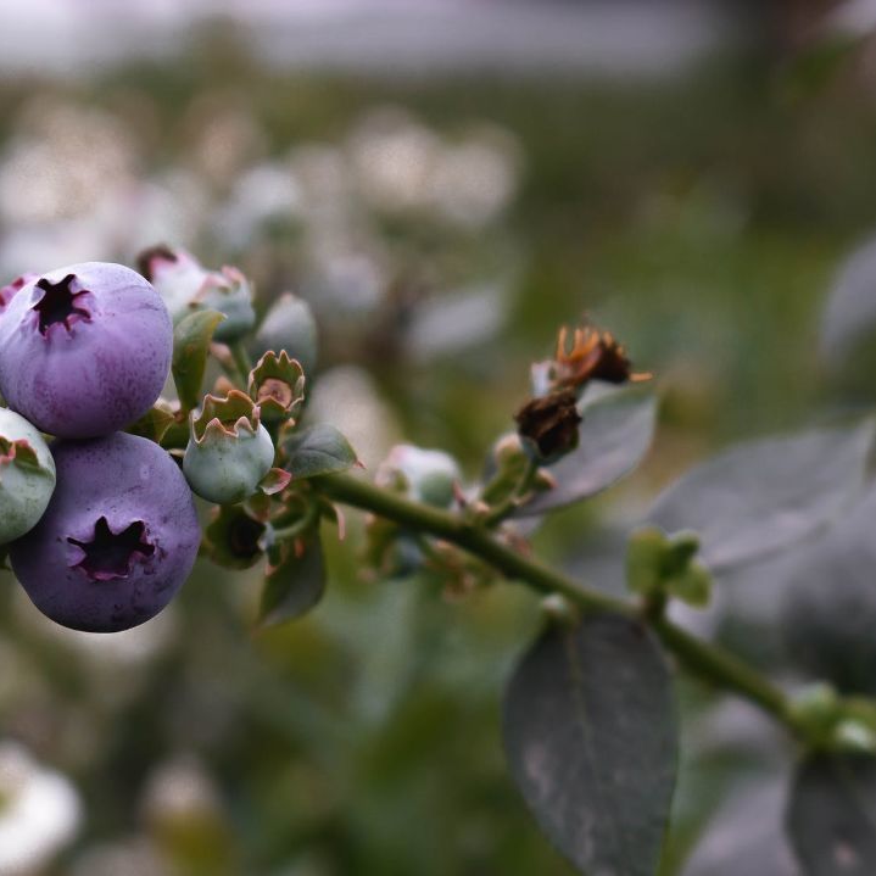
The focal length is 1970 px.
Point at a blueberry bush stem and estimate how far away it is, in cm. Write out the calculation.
Position in the image: (563, 584)
Edges: (313, 479), (801, 729)
Span in the image = √((801 − 313)² + (729 − 479)²) = 548 px
Actual span ≈ 5.1 cm
Distance = focal length × actual span ÷ span in the image = 1970 × 5.1 ÷ 548 = 18.3 cm
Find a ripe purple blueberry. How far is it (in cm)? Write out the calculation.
Position in the image: (110, 535)
Edges: (66, 626), (151, 442)
Span in the image = √((151 − 66)² + (626 − 442)²) = 203 px
Actual span ≈ 1.5 cm
Distance = focal length × actual span ÷ span in the image = 1970 × 1.5 ÷ 203 = 14.6 cm
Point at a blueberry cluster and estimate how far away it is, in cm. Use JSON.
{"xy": [18, 439], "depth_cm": 14.7}
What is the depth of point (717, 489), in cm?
20.6
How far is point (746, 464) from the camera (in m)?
0.206
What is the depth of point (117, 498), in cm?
14.9
